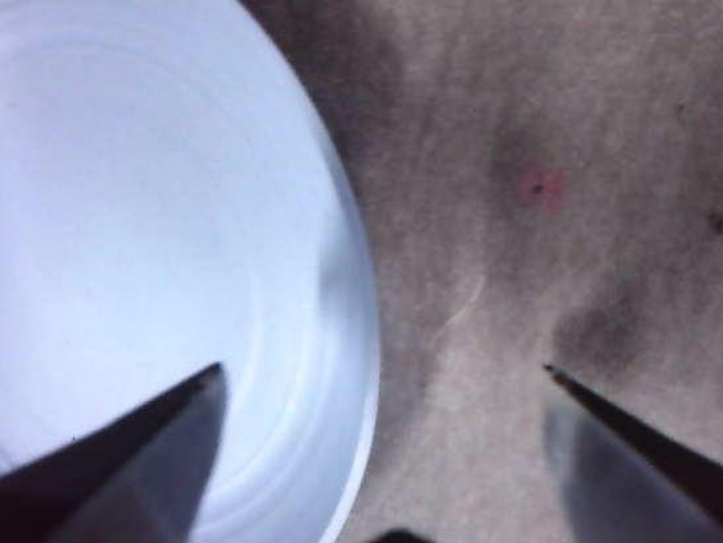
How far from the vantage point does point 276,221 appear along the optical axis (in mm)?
163

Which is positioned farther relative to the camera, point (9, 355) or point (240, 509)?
point (9, 355)

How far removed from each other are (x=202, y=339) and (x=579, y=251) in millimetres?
109

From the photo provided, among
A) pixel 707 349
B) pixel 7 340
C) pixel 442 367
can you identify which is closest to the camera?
pixel 707 349

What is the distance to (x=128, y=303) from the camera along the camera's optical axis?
187 millimetres

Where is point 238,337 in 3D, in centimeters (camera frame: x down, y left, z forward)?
(1.9, 3.6, 17.5)

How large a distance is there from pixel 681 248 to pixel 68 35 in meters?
0.172

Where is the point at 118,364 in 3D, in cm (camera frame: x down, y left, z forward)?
(2.9, 7.6, 19.3)

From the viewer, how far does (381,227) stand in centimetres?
15.3

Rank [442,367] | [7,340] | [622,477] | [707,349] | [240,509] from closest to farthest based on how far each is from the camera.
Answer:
1. [622,477]
2. [707,349]
3. [442,367]
4. [240,509]
5. [7,340]

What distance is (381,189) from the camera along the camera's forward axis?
0.495 ft

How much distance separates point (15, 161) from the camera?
0.628ft

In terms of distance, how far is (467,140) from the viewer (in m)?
0.141

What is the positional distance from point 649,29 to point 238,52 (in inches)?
3.88

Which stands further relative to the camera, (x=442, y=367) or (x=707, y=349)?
(x=442, y=367)

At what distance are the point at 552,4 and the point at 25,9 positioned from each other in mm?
149

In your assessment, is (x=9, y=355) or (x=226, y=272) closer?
(x=226, y=272)

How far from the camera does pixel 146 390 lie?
191mm

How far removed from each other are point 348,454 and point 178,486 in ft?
0.204

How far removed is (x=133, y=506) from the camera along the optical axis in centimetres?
9.2

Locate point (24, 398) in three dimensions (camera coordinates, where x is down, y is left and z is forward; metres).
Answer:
(0.043, 0.114, 0.211)

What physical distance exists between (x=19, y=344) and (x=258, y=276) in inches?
3.78

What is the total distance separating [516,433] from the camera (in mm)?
151
